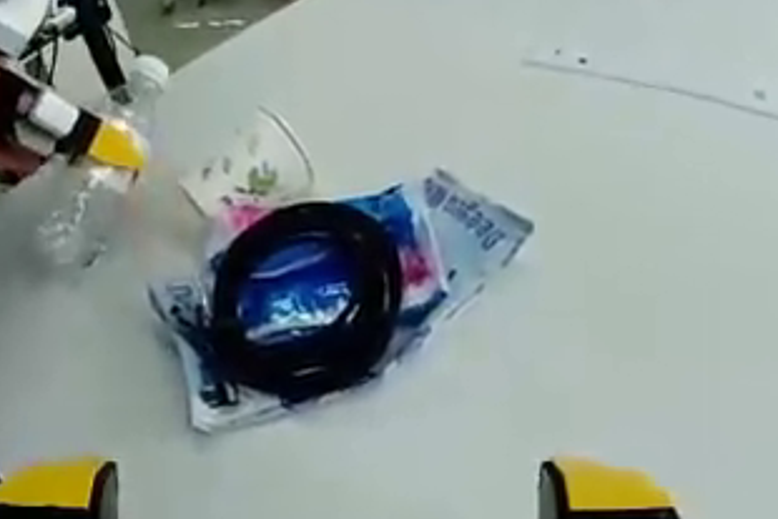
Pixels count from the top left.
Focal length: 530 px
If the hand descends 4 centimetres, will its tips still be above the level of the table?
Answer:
yes
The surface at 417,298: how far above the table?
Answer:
around 1.6 centimetres
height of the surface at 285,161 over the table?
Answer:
around 4.4 centimetres
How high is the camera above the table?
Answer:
around 22.9 centimetres
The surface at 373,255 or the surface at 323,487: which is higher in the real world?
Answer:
the surface at 373,255
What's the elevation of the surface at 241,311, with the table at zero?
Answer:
around 3.1 centimetres
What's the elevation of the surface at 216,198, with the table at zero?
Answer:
around 4.4 centimetres
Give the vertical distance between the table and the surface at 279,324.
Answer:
around 2.2 centimetres
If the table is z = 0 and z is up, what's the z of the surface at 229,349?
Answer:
around 2.6 centimetres
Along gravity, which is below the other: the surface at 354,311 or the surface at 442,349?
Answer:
the surface at 442,349
